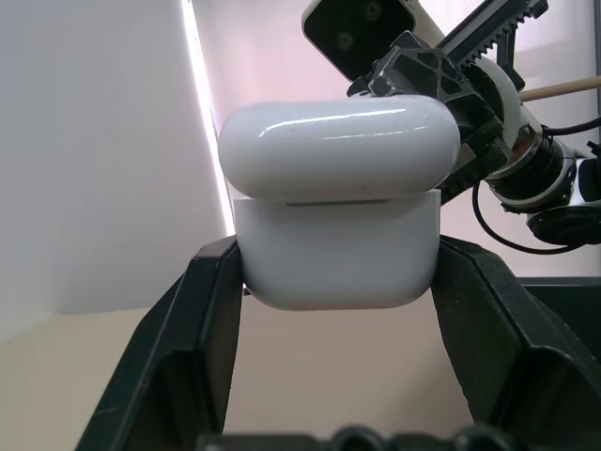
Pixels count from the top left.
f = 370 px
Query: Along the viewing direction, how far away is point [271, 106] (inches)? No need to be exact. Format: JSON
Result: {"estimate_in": 3}
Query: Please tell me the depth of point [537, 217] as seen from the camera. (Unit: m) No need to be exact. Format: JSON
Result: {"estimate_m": 0.30}
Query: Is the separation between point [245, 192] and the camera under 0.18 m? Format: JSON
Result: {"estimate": true}
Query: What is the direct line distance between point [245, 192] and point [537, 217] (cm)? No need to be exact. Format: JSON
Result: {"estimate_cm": 31}
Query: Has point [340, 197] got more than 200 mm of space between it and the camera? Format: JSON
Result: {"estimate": false}
